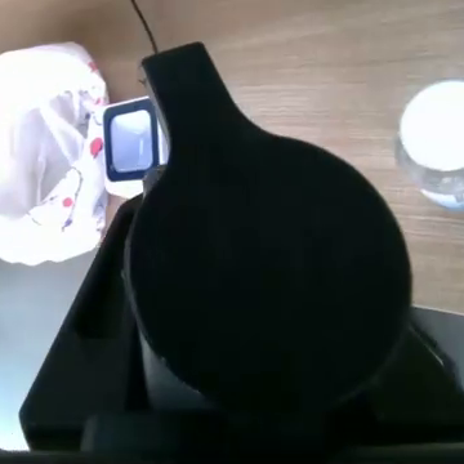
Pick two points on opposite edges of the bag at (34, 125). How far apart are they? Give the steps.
Real size ≈ 30.8 cm
Endpoints: (33, 264), (36, 47)
Size in the image = √((36 − 33)² + (264 − 47)²) = 217 px
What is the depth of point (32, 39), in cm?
72.6
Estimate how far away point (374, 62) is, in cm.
39.4
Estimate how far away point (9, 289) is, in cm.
210.5
